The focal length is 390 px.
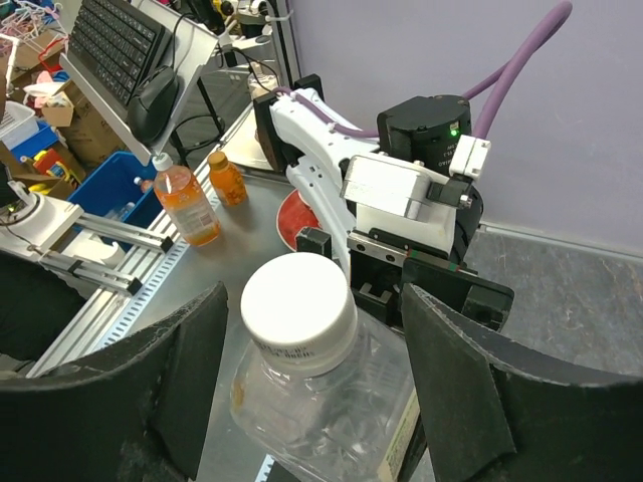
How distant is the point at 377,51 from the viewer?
0.632 m

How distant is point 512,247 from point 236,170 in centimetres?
56.7

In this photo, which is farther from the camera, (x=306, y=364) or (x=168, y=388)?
(x=306, y=364)

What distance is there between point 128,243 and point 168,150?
1.738m

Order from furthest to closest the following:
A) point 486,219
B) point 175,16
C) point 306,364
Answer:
point 486,219 > point 175,16 > point 306,364

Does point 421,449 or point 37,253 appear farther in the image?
point 37,253

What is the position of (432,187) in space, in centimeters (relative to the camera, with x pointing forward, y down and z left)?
(18.8, -2.6, -5.4)

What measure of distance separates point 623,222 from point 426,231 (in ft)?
2.200

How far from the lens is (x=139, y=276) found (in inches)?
31.10

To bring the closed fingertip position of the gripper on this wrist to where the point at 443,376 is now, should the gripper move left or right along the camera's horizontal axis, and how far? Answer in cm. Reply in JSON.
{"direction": "right", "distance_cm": 3.4}

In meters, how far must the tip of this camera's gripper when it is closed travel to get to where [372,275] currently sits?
0.120

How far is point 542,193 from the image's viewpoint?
713mm

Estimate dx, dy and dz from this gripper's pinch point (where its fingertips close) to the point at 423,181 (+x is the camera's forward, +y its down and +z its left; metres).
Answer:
(0.036, -0.049, -0.051)

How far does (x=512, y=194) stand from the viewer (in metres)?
0.740

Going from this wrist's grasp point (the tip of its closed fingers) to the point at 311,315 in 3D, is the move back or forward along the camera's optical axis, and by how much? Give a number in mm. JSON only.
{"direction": "back", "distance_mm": 19}

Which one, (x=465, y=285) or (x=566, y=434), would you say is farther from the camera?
(x=465, y=285)

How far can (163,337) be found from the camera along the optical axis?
0.096m

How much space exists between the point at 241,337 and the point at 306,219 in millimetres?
269

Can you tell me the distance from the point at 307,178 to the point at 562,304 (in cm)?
46.1

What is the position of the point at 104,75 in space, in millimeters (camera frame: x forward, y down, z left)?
(614, -263, 339)

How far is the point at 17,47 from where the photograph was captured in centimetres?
254.8

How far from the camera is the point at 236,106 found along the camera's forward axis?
256.3cm

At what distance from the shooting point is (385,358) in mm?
164

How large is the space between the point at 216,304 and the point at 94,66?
678 mm

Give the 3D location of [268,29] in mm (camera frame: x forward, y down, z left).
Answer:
(671, -365, 88)

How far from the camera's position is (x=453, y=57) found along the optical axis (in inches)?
23.25

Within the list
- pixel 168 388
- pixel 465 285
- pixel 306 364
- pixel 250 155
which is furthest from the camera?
pixel 250 155
